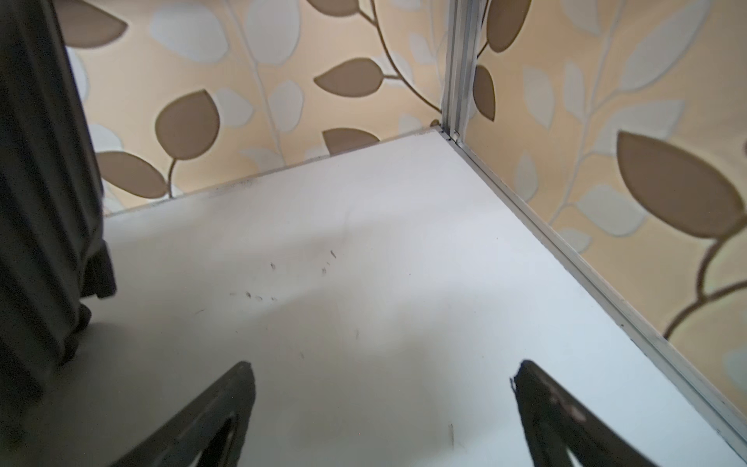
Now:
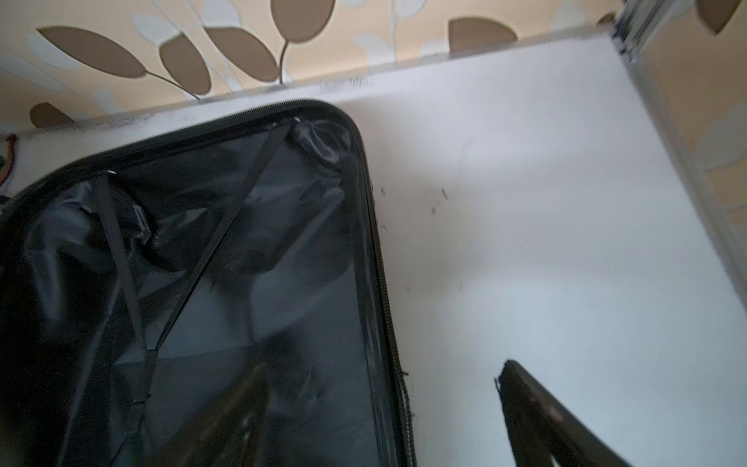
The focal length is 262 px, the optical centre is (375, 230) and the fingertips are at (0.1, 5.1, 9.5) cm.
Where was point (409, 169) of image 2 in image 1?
[298, 241]
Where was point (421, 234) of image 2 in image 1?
[314, 295]
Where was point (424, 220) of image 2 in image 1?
[316, 281]
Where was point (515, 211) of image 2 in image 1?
[396, 253]
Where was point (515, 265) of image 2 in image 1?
[404, 298]
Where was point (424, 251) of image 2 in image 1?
[318, 309]
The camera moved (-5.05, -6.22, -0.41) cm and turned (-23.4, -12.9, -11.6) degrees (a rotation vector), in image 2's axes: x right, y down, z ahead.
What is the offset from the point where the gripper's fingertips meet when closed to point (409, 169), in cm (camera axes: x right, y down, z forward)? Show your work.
In image 1: (298, 241)
Lens distortion: small, but non-square pixels can throw off triangulation
Depth by eye ≈ 31.3 cm
Right of the camera ≈ 4.0 cm
Down from the camera ≈ -6.8 cm
From the fingertips = (right, down, depth) - fingertips = (4.0, -6.8, 31.3) - (0.1, 5.1, 9.5) = (3.9, -11.9, 21.8) cm
If I closed now, would that point be between the fingertips? no
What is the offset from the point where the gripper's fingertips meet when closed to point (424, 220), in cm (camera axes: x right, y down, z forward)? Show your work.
In image 1: (316, 281)
Lens distortion: small, but non-square pixels can throw off triangulation
Depth by eye ≈ 28.6 cm
Right of the camera = (x - centre x) · depth / focal length = (424 - 375) · 28.6 / 262 = 5.3 cm
Down from the camera = (y - centre y) · depth / focal length = (220 - 230) · 28.6 / 262 = -1.1 cm
From the fingertips = (right, down, depth) - fingertips = (5.3, -1.1, 28.6) - (0.1, 5.1, 9.5) = (5.2, -6.2, 19.1) cm
If I closed now, would that point be between the fingertips? no
